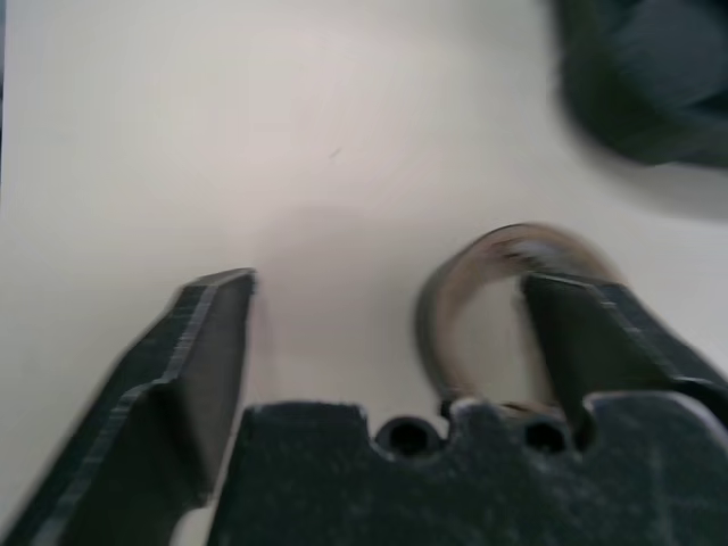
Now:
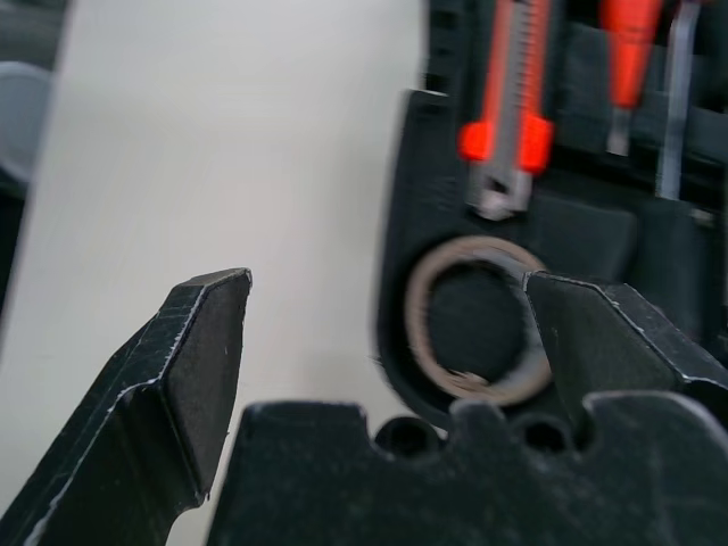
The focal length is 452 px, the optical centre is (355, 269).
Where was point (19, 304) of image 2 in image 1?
[25, 103]
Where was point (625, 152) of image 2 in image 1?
out of view
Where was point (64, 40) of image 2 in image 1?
out of view
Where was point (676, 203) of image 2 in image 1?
out of view
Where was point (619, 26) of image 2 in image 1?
out of view
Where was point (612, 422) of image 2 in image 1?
on the gripper
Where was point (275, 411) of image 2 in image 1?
on the gripper
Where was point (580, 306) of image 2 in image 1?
on the gripper
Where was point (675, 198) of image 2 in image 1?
out of view
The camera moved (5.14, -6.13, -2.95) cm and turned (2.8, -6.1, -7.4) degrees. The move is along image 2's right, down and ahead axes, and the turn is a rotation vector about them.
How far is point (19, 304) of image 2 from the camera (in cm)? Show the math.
Same point in image 1: (25, 103)
Lens distortion: small
Corrected for the turn = (25, 103) rotated by (-2.8, 6.1, 7.4) degrees = (119, 103)
Disparity in y = 103 - 304 = -201 px
Pixels from centre = 103 - 269 = -166 px
Depth = (focal length * move down - pixels from centre * move ahead) / disparity = (452 * (-6.13) - (-166) * (-2.95)) / (-201) = (-2770.76 - 489.7) / (-201) = -3260.46 / (-201) = 16.2 cm
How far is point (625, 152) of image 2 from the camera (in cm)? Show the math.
Same point in image 1: out of view, so can't triangulate
Depth by eye: about 16.3 cm
